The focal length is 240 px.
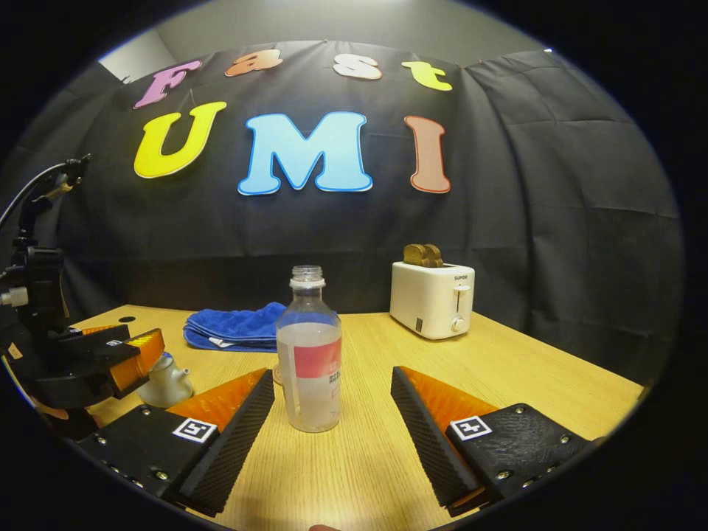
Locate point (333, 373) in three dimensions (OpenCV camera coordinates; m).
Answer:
(-0.016, 0.111, 0.194)

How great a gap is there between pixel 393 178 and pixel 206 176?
54.8 centimetres

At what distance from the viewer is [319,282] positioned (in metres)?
0.207

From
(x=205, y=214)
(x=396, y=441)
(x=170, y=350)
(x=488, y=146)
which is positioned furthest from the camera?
(x=488, y=146)

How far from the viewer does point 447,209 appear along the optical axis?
26.20 inches

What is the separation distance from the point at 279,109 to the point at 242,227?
452 millimetres

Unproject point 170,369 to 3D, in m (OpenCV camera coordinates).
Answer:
(-0.214, 0.141, 0.192)

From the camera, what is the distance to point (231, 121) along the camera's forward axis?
544mm

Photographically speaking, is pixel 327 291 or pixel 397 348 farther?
pixel 327 291

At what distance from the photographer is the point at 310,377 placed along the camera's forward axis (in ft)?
0.602

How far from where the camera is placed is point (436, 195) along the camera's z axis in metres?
0.657

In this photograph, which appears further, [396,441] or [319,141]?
[319,141]

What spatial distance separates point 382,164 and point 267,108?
427 millimetres

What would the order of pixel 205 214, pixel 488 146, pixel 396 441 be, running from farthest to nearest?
pixel 488 146
pixel 205 214
pixel 396 441

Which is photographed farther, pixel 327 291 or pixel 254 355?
pixel 327 291

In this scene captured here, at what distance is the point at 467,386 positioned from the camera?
280 mm

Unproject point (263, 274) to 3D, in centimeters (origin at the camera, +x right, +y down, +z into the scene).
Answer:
(-24.3, 2.8, 60.9)

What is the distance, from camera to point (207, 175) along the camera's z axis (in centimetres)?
55.1

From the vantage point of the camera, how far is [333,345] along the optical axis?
192 millimetres

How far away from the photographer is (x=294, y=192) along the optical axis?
59.8 cm

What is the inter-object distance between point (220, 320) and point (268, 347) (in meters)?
0.161

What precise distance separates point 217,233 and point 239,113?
460mm

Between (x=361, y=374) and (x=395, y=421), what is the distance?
0.411 feet
